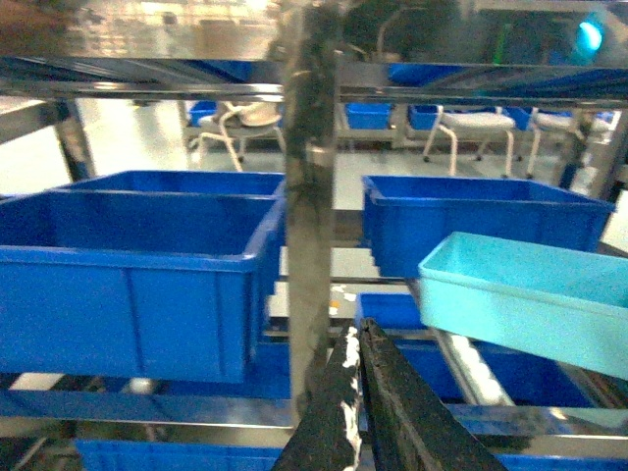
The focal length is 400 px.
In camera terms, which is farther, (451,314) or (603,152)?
(603,152)

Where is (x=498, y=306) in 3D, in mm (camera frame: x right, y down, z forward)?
(253, 93, 571)

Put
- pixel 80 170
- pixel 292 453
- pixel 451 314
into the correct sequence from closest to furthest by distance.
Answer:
pixel 292 453
pixel 451 314
pixel 80 170

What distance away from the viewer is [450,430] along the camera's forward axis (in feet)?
0.215

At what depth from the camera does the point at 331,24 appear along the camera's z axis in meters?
0.244

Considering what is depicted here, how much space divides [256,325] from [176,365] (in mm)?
106

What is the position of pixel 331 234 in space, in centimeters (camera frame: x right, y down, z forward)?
(0.6, -0.7, 31.3)

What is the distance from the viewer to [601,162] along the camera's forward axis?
0.961 m

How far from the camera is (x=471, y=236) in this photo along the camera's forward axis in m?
0.798

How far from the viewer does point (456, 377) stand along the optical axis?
0.545m

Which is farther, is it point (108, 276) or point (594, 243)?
point (594, 243)

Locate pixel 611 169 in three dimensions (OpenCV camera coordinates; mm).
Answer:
(697, -176, 955)

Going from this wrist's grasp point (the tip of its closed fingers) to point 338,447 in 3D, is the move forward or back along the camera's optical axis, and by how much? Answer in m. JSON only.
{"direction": "back", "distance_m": 0.037}

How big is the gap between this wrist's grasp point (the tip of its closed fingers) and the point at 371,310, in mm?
1164

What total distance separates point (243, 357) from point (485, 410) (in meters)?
0.286

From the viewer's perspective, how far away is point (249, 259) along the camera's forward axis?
425 millimetres

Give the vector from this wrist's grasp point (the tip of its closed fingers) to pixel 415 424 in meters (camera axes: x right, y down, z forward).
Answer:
(0.007, 0.008, -0.034)

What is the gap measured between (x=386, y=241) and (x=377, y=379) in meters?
0.755

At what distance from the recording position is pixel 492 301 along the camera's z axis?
0.574 m

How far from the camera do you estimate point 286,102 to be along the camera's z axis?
0.279m

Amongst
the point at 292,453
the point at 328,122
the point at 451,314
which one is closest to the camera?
the point at 292,453

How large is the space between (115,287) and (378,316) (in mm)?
908

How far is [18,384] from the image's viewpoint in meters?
0.497

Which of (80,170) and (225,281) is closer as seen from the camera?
(225,281)

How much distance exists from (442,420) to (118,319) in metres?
0.464

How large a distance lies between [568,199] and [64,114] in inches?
48.61

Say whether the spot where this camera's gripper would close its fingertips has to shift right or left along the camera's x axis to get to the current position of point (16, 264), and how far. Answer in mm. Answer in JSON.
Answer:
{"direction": "left", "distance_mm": 341}
